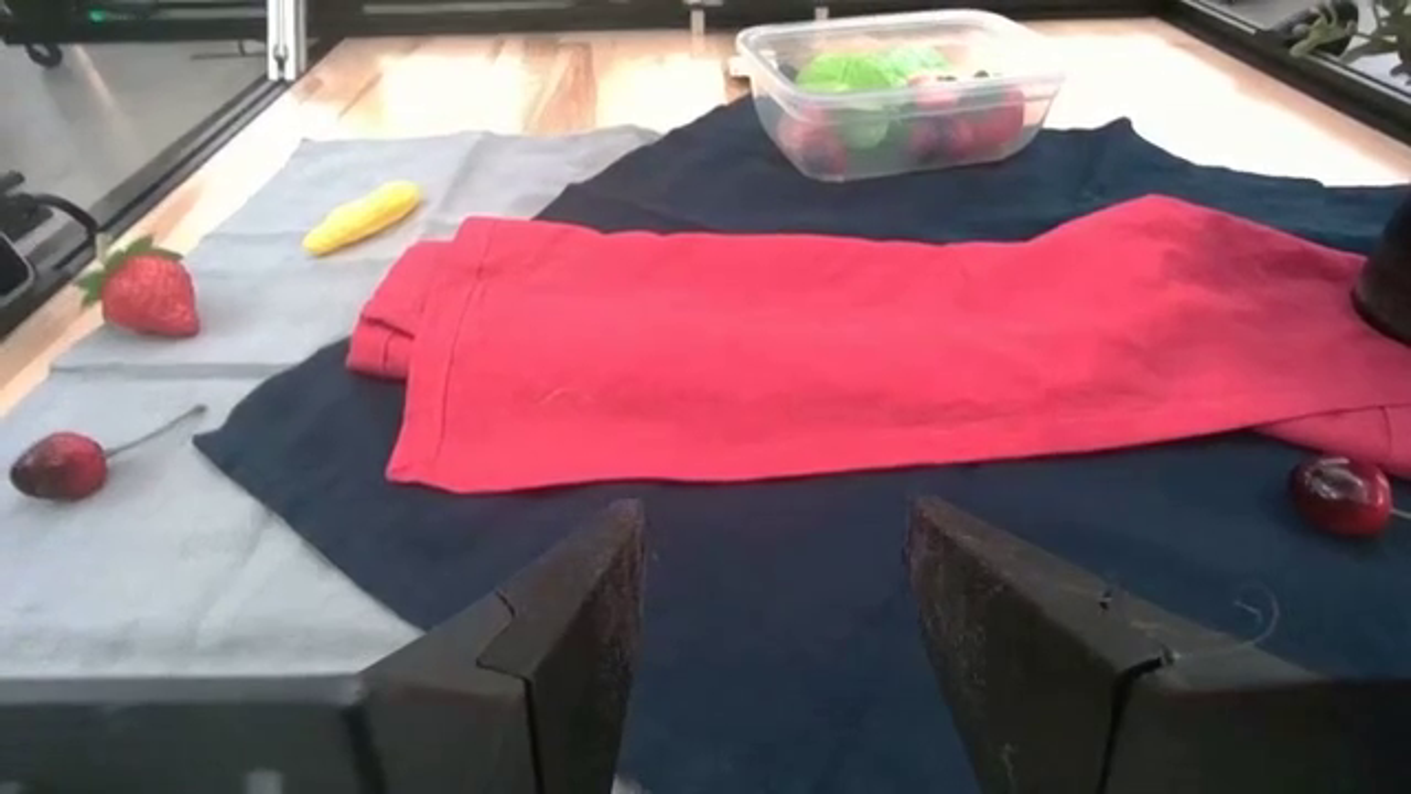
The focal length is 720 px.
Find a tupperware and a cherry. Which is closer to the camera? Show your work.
Tupperware: at (902, 89), depth ≈ 35.5 cm
Cherry: at (54, 462), depth ≈ 22.1 cm
Compare the depths: 22.1 < 35.5
Closer: cherry
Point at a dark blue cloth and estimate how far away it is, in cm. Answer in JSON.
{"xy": [799, 607], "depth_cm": 19.0}
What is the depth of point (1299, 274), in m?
0.303
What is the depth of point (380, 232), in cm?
35.5
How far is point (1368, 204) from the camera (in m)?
0.361
